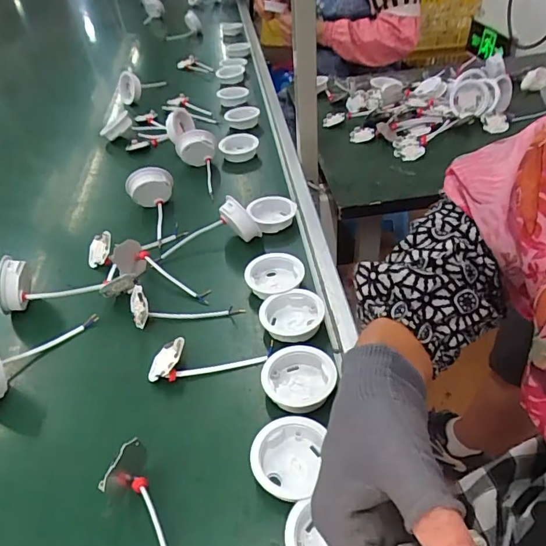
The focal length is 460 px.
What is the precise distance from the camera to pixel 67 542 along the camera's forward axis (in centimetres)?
37.9

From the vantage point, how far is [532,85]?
1.196 meters

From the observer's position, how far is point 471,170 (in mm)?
369

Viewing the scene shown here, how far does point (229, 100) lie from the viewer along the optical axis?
3.432 feet

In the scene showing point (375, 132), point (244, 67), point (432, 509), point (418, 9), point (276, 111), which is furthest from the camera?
point (418, 9)

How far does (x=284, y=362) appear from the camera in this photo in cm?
47.8

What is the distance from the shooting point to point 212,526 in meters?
0.378

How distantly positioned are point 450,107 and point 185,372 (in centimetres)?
87.6

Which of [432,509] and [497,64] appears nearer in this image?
[432,509]

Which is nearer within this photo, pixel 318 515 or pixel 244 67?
pixel 318 515

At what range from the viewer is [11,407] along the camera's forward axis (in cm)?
47.8

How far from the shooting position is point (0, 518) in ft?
1.317

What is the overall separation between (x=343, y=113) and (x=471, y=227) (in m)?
0.769

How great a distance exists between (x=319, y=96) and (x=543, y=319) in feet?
3.268

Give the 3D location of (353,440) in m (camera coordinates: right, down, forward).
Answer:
(0.042, 0.087, 0.239)

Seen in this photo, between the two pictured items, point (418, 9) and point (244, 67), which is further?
point (418, 9)

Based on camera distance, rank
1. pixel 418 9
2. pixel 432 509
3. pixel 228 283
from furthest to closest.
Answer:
pixel 418 9
pixel 228 283
pixel 432 509

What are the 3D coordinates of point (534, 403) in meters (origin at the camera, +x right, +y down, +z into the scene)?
(0.193, 0.096, 0.341)

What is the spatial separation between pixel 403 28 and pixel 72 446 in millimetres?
1623

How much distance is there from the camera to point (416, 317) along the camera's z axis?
30.9 centimetres

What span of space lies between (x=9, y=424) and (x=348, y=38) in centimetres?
149.3

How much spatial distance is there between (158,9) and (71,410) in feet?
4.811

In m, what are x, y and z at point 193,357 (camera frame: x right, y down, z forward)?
(-0.085, 0.090, 0.494)
